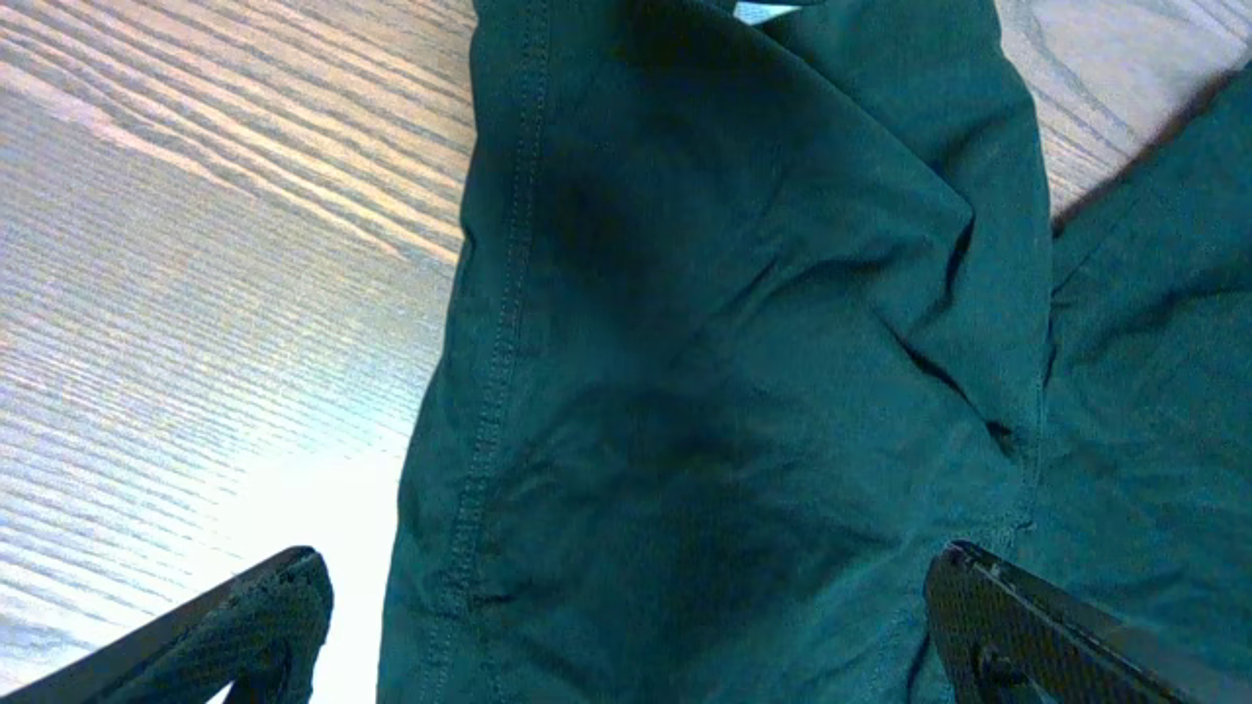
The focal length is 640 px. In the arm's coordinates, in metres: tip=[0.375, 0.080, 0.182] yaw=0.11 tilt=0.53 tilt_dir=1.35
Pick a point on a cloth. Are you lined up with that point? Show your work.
Cloth: pixel (797, 372)
Going straight down, the gripper lands at: (548, 445)
Error right in the picture: about 0.113 m
Error up in the picture: about 0.034 m
Picture right, in the arm's axes = (cos(yaw), sin(yaw)) = (cos(0.11), sin(0.11)) = (0.994, 0.110)
Picture up, in the arm's axes = (-sin(yaw), cos(yaw)) = (-0.110, 0.994)
Move = error right * picture right + error up * picture up = 0.113 * (0.994, 0.110) + 0.034 * (-0.110, 0.994) = (0.109, 0.046) m
New position = tip + move = (0.375, 0.080) + (0.109, 0.046) = (0.484, 0.126) m
Distance to move = sqrt(0.109^2 + 0.046^2) = 0.118 m
Lined up (within 0.02 m)? 0.118 >= 0.02, so no
